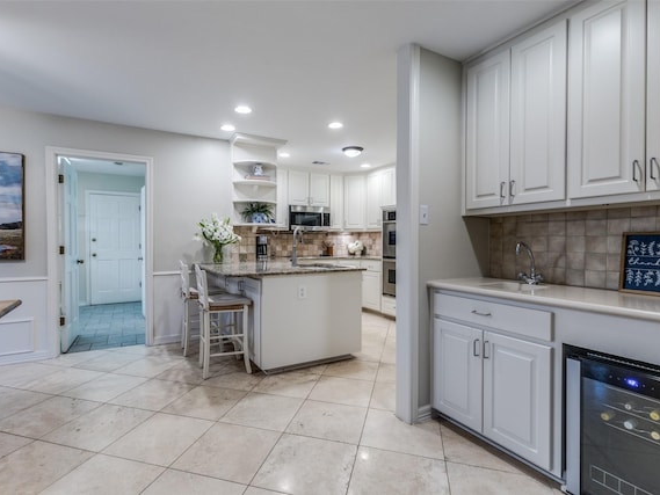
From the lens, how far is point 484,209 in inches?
88.7

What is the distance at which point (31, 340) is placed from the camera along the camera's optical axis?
335 centimetres

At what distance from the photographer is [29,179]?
3334mm

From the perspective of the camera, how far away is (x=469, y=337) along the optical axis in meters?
1.98

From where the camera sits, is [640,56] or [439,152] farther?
[439,152]

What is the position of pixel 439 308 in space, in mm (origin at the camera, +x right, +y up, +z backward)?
(701, -395, -2176)

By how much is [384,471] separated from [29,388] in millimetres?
2847

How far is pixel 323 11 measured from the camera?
74.2 inches

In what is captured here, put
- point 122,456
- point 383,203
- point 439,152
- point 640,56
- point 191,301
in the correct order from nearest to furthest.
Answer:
point 640,56 < point 122,456 < point 439,152 < point 191,301 < point 383,203

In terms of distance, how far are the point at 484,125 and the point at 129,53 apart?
8.04ft

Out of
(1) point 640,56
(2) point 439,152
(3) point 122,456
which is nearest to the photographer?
(1) point 640,56

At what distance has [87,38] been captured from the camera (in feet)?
7.06

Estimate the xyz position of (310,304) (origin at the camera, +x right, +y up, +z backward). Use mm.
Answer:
(-182, -529, -3151)

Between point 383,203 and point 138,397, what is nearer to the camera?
point 138,397

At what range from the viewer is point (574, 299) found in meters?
1.56

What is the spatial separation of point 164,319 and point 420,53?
3.69 metres

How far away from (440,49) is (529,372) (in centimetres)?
201

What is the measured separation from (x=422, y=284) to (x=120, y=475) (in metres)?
1.94

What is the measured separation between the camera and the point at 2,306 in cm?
217

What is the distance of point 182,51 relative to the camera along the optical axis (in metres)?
2.30

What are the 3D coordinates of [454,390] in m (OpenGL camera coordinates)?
(0.76, -0.87, -2.07)

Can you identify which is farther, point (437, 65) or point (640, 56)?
point (437, 65)

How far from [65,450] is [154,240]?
2.36 metres
